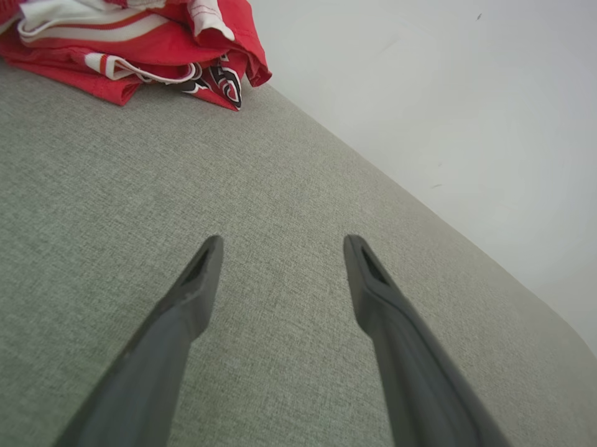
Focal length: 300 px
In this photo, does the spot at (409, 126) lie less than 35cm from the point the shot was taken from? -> no
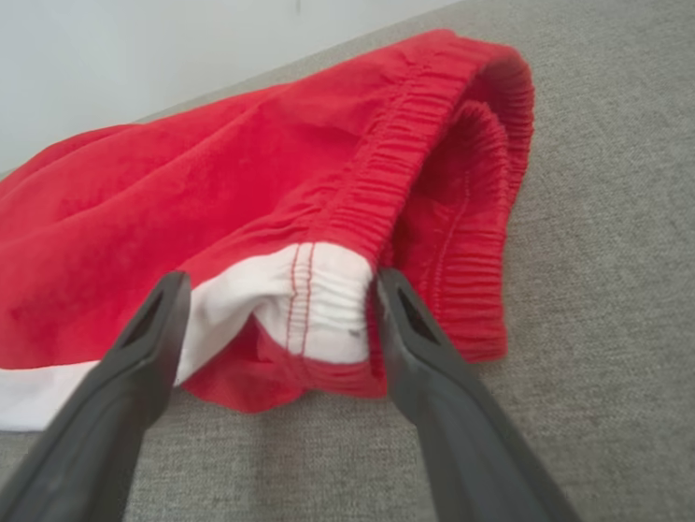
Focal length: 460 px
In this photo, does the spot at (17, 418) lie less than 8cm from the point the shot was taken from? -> no
